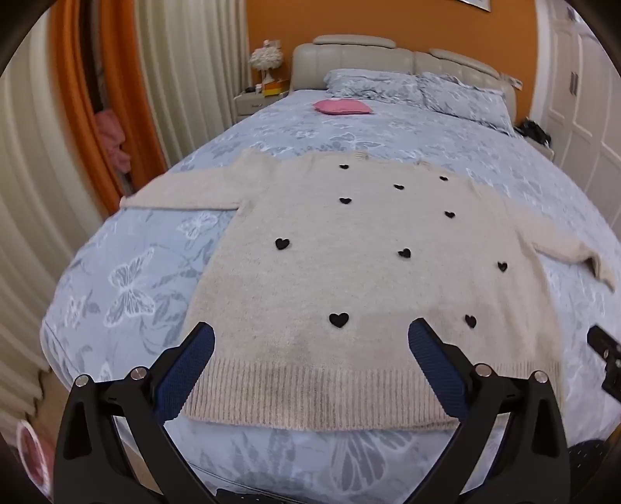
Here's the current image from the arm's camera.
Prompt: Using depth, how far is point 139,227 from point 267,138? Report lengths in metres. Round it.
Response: 0.40 metres

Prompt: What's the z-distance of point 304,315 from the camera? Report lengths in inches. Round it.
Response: 9 inches

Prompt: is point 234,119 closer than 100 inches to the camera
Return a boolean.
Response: true

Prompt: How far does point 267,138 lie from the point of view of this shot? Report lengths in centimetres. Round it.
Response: 57 centimetres

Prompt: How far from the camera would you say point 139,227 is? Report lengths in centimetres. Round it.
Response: 32 centimetres

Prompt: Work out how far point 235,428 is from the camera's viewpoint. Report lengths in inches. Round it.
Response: 6 inches

